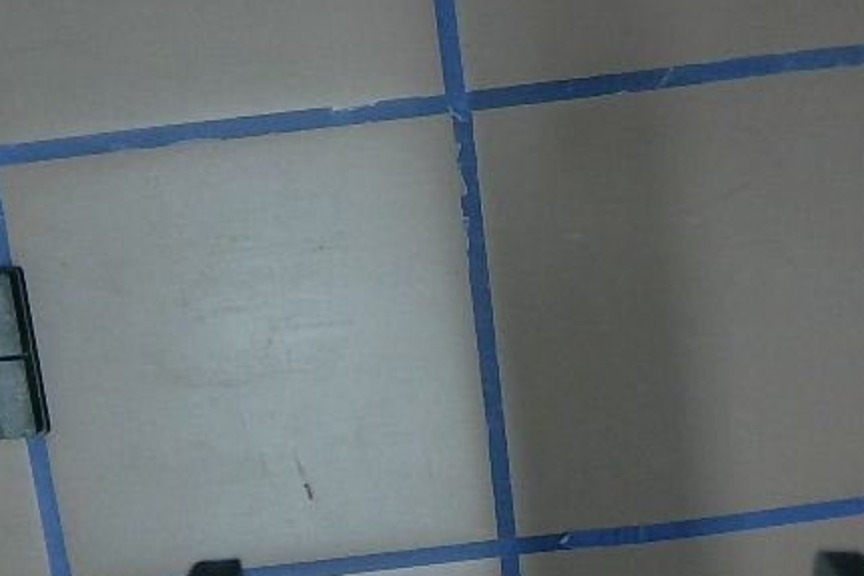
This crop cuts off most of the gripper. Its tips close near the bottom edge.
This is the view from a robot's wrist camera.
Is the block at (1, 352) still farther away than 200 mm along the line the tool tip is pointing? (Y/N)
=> Y.
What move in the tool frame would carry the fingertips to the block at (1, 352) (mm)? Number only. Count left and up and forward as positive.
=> (243, -34, 307)
